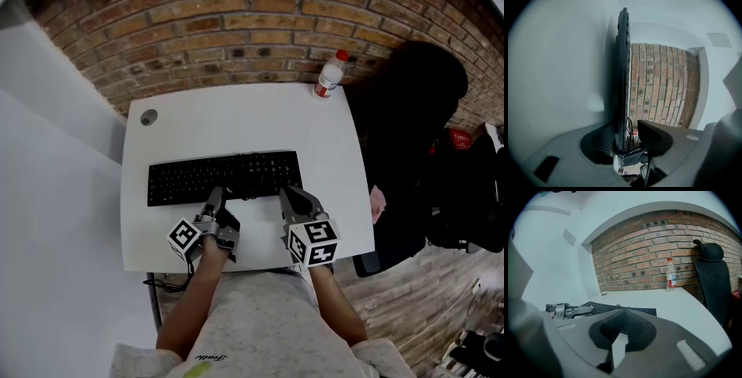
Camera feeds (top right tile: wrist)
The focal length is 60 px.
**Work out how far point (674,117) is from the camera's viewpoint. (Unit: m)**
approximately 0.460 m

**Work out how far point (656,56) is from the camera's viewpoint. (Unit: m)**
approximately 0.415 m

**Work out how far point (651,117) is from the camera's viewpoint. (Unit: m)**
approximately 0.504 m

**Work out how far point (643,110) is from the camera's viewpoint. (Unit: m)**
approximately 0.507 m

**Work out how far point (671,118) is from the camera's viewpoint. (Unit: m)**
approximately 0.465 m

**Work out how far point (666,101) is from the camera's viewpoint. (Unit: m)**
approximately 0.456 m

